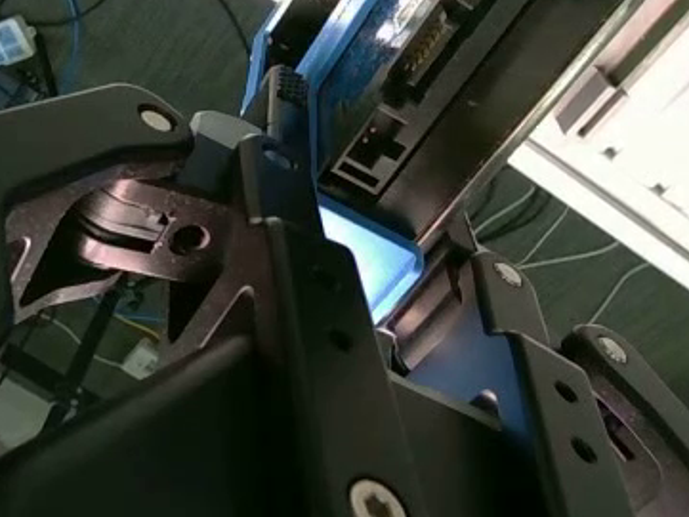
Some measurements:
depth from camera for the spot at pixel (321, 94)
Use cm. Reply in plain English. Seen from the camera, the spot at pixel (321, 94) lies at a depth of 14.9 centimetres.
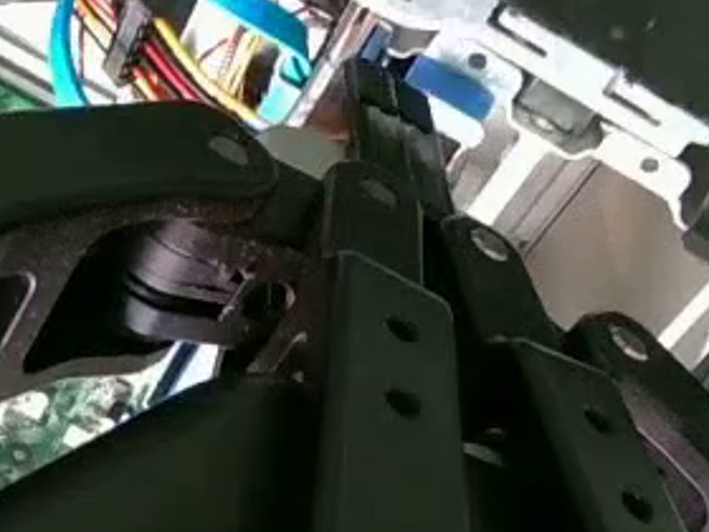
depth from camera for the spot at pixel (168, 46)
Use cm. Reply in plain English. Seen from the camera, the spot at pixel (168, 46) lies at a depth of 18.3 centimetres.
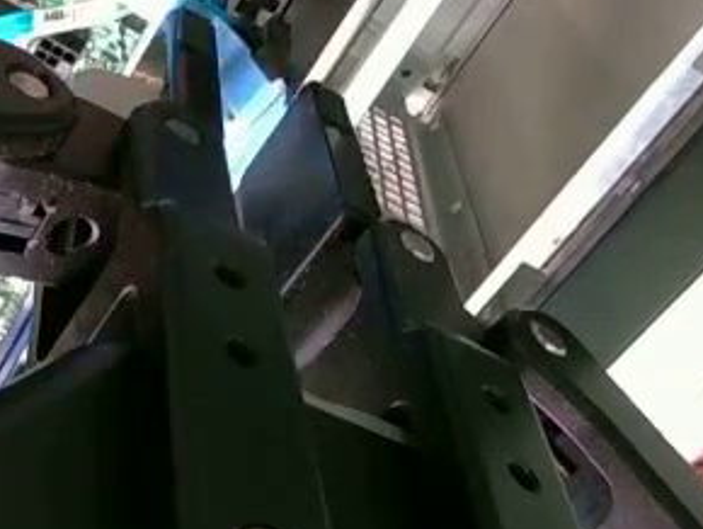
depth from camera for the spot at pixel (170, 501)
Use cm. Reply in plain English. Seen from the camera, the spot at pixel (170, 501) lies at a depth of 6.8 centimetres.
